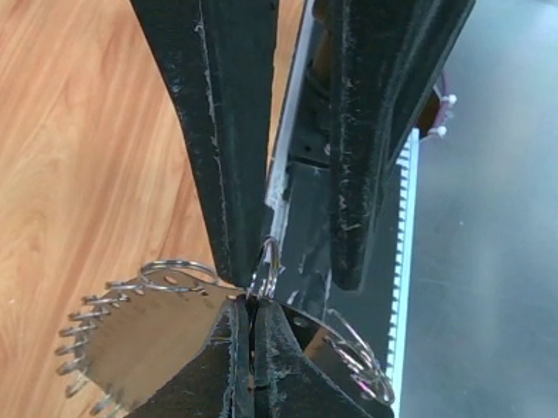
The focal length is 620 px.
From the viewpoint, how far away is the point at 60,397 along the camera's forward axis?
406 millimetres

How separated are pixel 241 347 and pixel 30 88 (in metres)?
0.47

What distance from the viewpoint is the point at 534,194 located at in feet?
1.92

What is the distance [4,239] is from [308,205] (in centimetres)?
24.1

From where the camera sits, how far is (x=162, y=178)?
506mm

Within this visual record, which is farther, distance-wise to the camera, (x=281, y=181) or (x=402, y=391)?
(x=281, y=181)

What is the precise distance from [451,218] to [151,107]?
0.922ft

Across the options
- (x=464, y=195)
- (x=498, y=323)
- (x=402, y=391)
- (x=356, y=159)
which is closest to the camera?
(x=356, y=159)

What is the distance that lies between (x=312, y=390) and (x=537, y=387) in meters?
0.46

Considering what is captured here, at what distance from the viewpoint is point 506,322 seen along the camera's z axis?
51.1 cm

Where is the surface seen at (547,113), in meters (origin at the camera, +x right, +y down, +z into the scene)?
(0.274, -0.098, 0.643)

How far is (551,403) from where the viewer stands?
1.587 ft

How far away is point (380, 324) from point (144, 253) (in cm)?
19.2

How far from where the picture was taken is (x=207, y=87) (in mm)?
110

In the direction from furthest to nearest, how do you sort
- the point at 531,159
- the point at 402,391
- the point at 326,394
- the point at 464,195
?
the point at 531,159 > the point at 464,195 > the point at 402,391 > the point at 326,394

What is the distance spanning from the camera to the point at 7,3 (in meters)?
0.56

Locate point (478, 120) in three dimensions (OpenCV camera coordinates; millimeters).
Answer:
(196, -87, 617)

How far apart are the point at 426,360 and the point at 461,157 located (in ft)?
0.68

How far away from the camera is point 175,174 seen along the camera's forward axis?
51.1 centimetres

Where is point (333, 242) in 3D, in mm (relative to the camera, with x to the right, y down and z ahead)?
(11, 7, 123)

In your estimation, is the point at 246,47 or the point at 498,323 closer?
the point at 246,47

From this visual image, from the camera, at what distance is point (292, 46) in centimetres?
61.1

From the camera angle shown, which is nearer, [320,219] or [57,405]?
[57,405]
